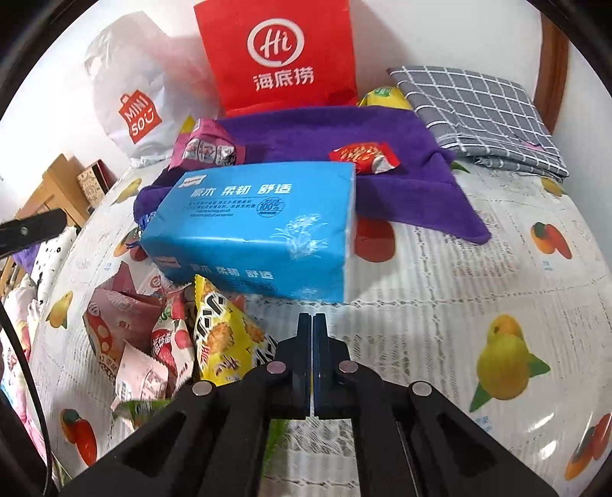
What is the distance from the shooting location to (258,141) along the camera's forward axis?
1.051ft

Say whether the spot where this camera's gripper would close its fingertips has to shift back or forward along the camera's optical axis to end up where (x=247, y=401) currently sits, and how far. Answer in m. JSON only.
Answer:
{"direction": "back", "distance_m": 0.069}

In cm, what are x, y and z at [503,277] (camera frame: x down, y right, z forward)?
(1.5, 16.2, 14.9)

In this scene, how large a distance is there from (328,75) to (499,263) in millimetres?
332

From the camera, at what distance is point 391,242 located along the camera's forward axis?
184mm

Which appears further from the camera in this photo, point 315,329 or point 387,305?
point 387,305

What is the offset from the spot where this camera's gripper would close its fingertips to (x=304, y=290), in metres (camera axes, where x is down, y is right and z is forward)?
(-0.017, -0.005, 0.021)

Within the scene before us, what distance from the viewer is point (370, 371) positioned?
0.076m

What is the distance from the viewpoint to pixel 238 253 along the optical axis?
0.134m

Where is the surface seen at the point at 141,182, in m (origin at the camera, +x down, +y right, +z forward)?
(-0.141, -0.305, 0.328)

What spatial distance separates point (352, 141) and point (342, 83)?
11.0 centimetres

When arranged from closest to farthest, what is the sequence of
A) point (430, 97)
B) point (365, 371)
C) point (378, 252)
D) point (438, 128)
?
point (365, 371) → point (378, 252) → point (438, 128) → point (430, 97)

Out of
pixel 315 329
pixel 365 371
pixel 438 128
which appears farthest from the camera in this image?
pixel 438 128

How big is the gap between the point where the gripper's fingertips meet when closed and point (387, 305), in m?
0.057

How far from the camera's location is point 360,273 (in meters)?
0.171

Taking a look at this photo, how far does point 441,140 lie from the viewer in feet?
0.770

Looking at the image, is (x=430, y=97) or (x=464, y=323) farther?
(x=430, y=97)

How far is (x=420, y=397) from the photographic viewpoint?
0.059 metres

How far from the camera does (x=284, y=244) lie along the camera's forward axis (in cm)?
12.3

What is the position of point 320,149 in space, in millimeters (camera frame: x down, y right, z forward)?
(-143, 13, 281)

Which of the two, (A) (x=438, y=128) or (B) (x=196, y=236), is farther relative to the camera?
(A) (x=438, y=128)

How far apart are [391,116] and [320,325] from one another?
0.320 meters

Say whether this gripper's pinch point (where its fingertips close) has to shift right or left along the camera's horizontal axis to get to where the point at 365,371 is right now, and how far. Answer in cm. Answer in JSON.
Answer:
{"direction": "right", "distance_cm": 1.8}

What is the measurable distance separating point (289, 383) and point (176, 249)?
0.395ft

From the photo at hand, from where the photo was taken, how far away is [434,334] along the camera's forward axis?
0.445 ft

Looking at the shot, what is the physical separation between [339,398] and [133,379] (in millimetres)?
139

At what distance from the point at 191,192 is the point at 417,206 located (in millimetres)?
182
